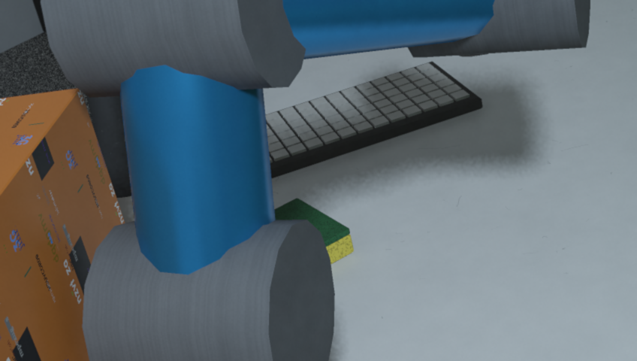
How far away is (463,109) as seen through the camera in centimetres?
114.2

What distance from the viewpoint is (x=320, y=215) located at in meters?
0.97

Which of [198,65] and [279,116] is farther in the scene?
[279,116]

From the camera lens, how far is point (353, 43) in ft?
1.87

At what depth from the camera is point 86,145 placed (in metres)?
0.59

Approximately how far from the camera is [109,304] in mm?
533

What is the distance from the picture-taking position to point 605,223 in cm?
91.3

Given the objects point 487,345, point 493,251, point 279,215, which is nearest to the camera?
point 487,345

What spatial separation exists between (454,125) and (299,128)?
16.9 cm

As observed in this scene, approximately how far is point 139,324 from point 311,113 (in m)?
0.68

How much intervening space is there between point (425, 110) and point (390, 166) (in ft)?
0.32

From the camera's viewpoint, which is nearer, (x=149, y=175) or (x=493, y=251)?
(x=149, y=175)

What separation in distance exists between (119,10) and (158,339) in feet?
0.53

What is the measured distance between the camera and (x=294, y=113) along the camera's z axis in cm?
119.2

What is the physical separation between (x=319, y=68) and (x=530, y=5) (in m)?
0.75

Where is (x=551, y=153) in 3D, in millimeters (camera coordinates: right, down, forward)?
(229, -27, 1037)

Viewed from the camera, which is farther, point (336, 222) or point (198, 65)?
point (336, 222)

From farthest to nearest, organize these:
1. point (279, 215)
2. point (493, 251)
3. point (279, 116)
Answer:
1. point (279, 116)
2. point (279, 215)
3. point (493, 251)

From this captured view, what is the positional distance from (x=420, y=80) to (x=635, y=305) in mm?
465

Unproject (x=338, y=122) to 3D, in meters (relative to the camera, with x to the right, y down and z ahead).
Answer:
(0.022, -0.062, 1.150)

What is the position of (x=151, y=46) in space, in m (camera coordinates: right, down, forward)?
(-0.079, -0.063, 0.499)

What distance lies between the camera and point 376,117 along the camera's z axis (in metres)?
1.15

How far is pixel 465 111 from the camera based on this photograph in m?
1.14
